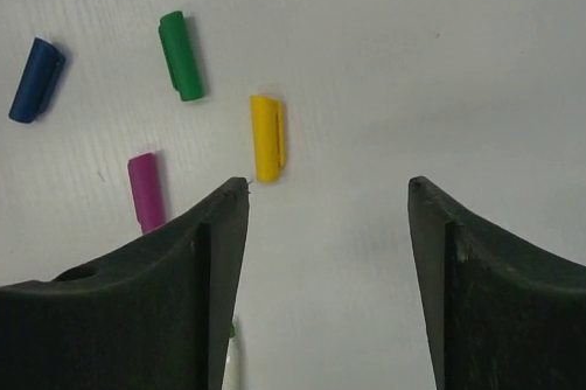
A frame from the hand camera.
**Question:** If the camera image were flipped horizontally, on which side of the purple cap at x=142, y=167 would the blue cap at x=47, y=61 appear, left or right?
(A) right (B) left
**Answer:** A

**Question:** If a scanner read this picture from top to bottom, which of the green cap at x=174, y=33 or the yellow cap at x=267, y=111 would get scanned first?
(A) the yellow cap (B) the green cap
**Answer:** B

**Question:** If sunlight bounced off a mirror at the green cap at x=174, y=33 and landed on the blue cap at x=47, y=61, which way in the frame would the reflected light travel, left or right?
(A) right (B) left
**Answer:** B

**Question:** Which direction, as seen by the camera, would carry the green cap at x=174, y=33 away from the yellow cap at x=267, y=111 rather than toward it: right or left?
(A) right (B) left
**Answer:** B

**Question:** A person stands in front of the camera, facing it. Which of their hands, right or left, is nearer to the purple cap at x=142, y=167?
(A) right (B) left
**Answer:** A

